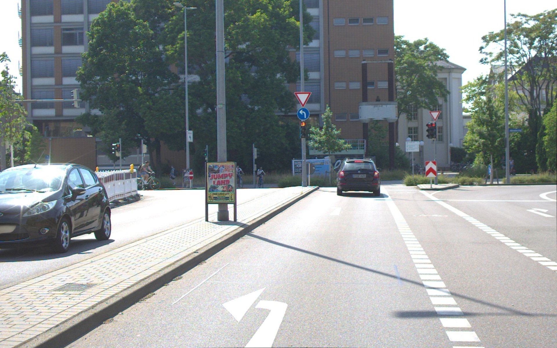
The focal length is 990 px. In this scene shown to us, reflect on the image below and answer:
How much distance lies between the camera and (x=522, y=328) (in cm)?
894

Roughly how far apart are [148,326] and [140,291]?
155 centimetres

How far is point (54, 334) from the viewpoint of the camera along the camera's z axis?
308 inches

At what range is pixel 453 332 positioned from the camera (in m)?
8.74

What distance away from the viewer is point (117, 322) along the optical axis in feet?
29.6

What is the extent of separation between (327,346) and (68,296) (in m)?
3.02

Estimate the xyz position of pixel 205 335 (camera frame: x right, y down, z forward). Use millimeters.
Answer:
(-610, 1409, 8514)

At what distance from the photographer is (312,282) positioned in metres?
12.1

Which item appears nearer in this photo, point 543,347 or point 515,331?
point 543,347

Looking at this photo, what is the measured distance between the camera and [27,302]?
943cm

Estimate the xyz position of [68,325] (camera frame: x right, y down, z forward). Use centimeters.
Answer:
(-172, 127, 823)

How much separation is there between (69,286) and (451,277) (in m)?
4.88

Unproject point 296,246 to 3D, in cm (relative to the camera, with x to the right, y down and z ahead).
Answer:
(33, 130, 1713)

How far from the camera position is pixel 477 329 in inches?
350

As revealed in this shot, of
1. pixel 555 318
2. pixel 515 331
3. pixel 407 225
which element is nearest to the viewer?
pixel 515 331

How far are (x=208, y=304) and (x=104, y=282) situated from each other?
1420mm

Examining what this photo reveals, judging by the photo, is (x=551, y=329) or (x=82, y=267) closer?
(x=551, y=329)

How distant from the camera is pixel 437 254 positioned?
623 inches

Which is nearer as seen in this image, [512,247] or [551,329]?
[551,329]

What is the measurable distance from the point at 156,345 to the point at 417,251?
8853mm

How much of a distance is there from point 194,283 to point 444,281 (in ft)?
10.2

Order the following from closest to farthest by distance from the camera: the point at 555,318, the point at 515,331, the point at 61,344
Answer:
the point at 61,344 → the point at 515,331 → the point at 555,318

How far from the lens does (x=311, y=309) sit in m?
9.97
